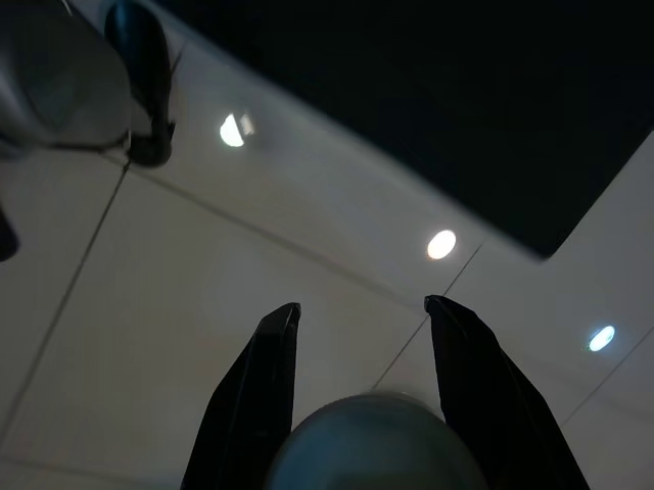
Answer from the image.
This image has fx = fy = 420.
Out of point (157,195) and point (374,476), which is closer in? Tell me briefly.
Point (374,476) is nearer the lens.
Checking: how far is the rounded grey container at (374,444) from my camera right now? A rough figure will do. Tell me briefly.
Somewhere near 6 cm.
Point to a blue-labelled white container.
I can't tell, because I don't see any blue-labelled white container.
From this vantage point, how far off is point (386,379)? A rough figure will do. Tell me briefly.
I'd estimate 70 cm.
